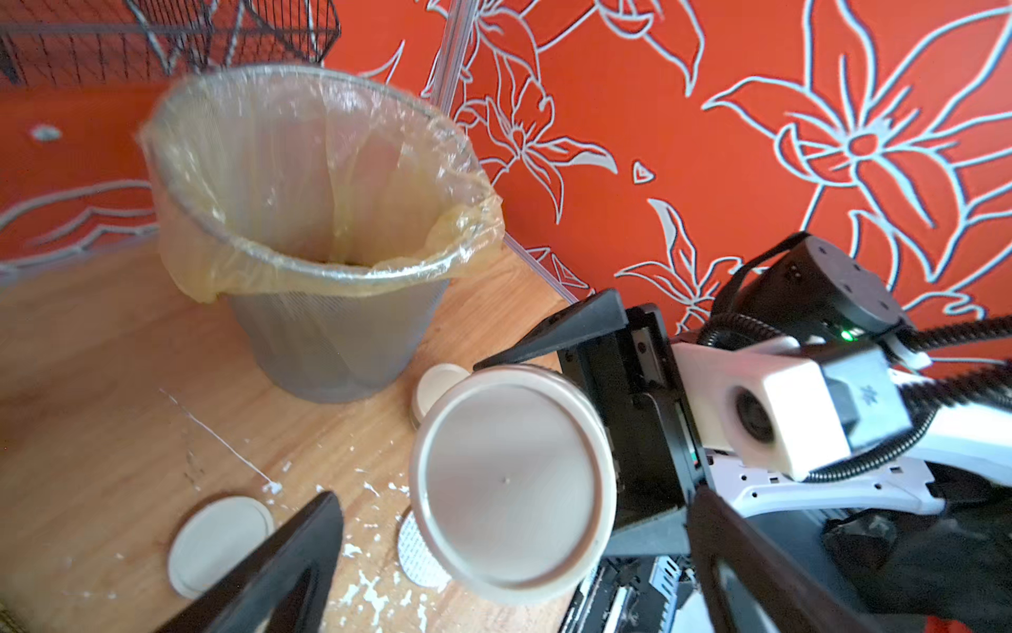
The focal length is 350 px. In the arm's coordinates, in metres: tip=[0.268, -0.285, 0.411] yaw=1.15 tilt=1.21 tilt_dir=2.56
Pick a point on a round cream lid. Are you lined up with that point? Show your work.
Round cream lid: at (511, 458)
Where the gripper would land, going straight down: (463, 537)
Gap right in the image ≈ 0.009 m
Gap up in the image ≈ 0.021 m
Image right, in the arm's axes = (cos(yaw), sin(yaw)) = (cos(1.15), sin(1.15)) = (0.408, 0.913)
Image up, in the arm's axes = (-sin(yaw), cos(yaw)) = (-0.913, 0.408)
Move = gap right × image right + gap up × image up = 0.009 × (0.408, 0.913) + 0.021 × (-0.913, 0.408) = (-0.016, 0.017) m
Goal = tip + move = (0.268, -0.285) + (-0.016, 0.017) = (0.252, -0.268) m
Distance to move = √((-0.016)² + 0.017²) = 0.023 m
Lined up (within 0.02 m)? 0.023 ≥ 0.02, so no
